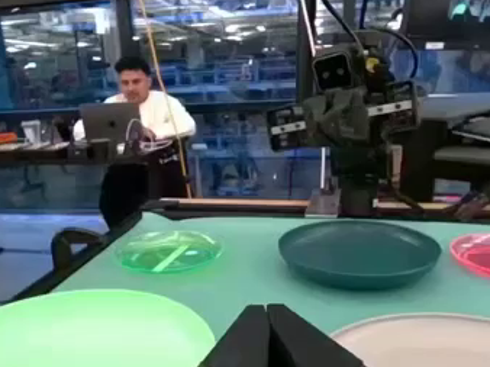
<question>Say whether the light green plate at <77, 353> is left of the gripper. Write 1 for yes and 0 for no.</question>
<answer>1</answer>
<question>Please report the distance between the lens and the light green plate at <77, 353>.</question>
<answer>43.3 cm</answer>
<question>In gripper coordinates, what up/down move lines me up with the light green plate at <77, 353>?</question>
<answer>down 18.9 cm</answer>
